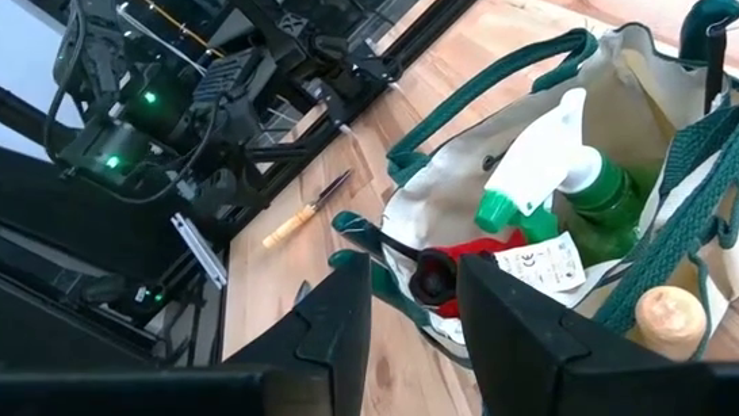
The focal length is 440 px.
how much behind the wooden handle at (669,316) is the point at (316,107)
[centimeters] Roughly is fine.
78
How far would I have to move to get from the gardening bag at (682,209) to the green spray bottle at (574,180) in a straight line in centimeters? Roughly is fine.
8
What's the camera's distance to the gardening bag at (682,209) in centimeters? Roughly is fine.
14
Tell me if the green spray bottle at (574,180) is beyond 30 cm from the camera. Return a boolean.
false
